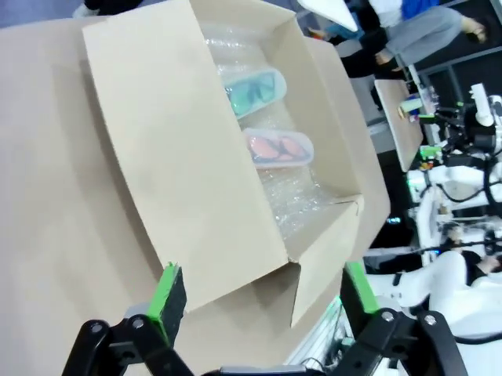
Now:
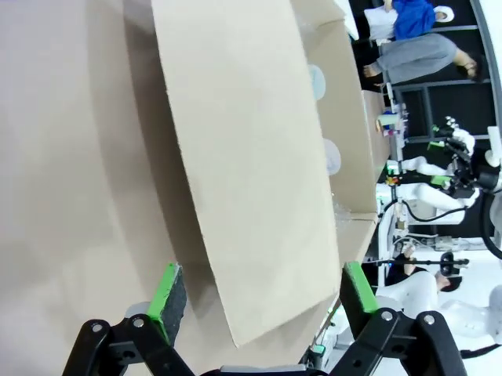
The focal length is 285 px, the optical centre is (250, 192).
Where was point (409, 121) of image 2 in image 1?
[440, 104]
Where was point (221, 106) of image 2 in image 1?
[143, 124]
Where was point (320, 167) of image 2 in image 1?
[240, 155]
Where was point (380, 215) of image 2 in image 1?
[415, 203]
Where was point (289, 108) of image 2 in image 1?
[202, 113]
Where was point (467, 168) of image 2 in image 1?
[461, 134]
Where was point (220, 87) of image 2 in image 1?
[141, 110]
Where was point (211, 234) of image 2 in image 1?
[146, 216]
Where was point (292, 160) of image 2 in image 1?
[210, 153]
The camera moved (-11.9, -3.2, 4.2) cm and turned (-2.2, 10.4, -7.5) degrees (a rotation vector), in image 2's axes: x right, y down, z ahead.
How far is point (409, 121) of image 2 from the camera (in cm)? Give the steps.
In image 1: (440, 104)
Lens distortion: too large to triangulate
Depth by eye ~ 401.2 cm
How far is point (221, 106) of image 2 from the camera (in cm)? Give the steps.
In image 1: (143, 124)
Lens distortion: too large to triangulate
Depth by eye ~ 19.5 cm
